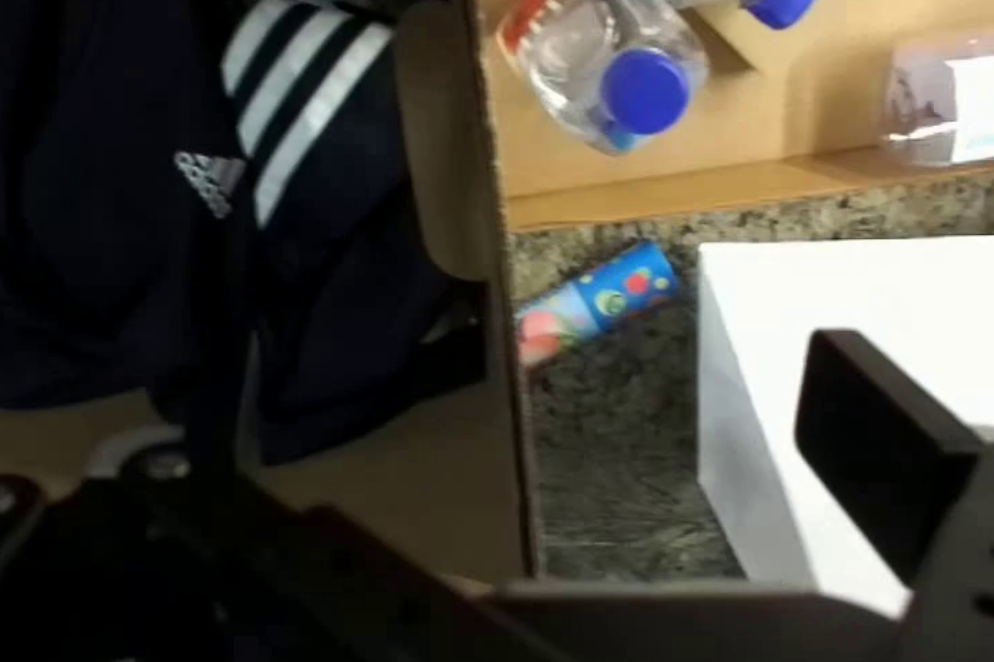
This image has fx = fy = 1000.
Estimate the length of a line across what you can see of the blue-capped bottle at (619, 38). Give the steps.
Real size ≈ 7.1 cm
Endpoints: (547, 111), (658, 0)
Apparent size = √((658 − 547)² + (111 − 0)²) = 157 px
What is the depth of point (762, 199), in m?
0.54
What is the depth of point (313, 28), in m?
0.39
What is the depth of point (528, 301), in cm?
60.5
